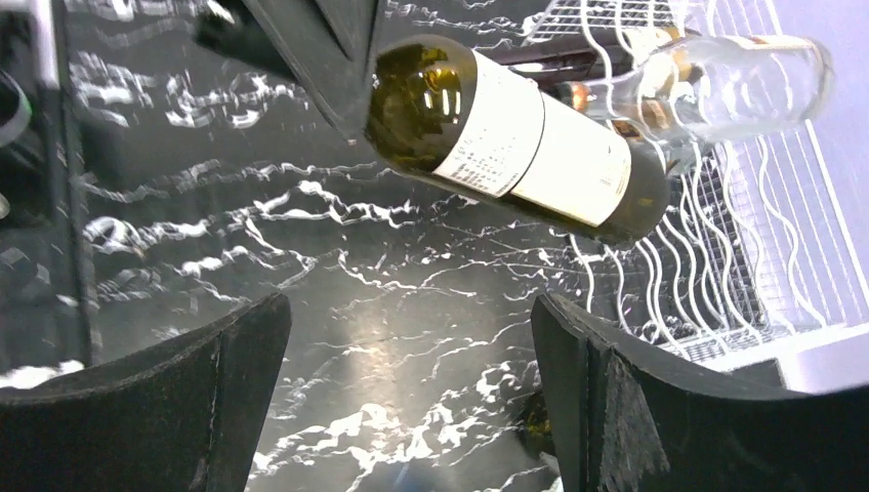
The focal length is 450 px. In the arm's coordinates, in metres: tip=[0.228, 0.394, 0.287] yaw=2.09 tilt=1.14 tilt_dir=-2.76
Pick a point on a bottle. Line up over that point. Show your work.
Bottle: at (513, 139)
Where the gripper would land: (339, 342)
Offset right in the picture ≈ 0.061 m
Offset up in the picture ≈ 0.089 m
Picture right, in the arm's axes = (cos(yaw), sin(yaw)) = (cos(2.09), sin(2.09)) = (-0.496, 0.868)
Picture up, in the arm's axes = (-sin(yaw), cos(yaw)) = (-0.868, -0.496)
Move = offset right × picture right + offset up × picture up = 0.061 × (-0.496, 0.868) + 0.089 × (-0.868, -0.496) = (-0.108, 0.009) m
New position = tip + move = (0.228, 0.394) + (-0.108, 0.009) = (0.120, 0.403) m
Distance to move = √((-0.108)² + 0.009²) = 0.108 m
Lined up before moving (within 0.02 m)? 0.108 ≥ 0.02, so no
